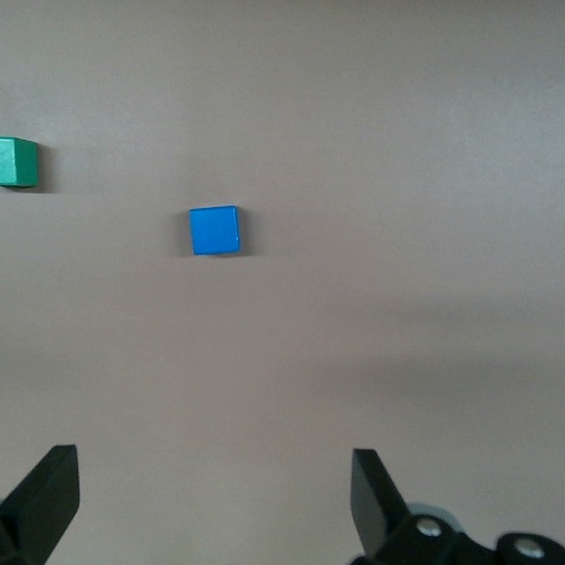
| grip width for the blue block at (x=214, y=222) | 5.1 cm |
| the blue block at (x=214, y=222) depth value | 50.3 cm |
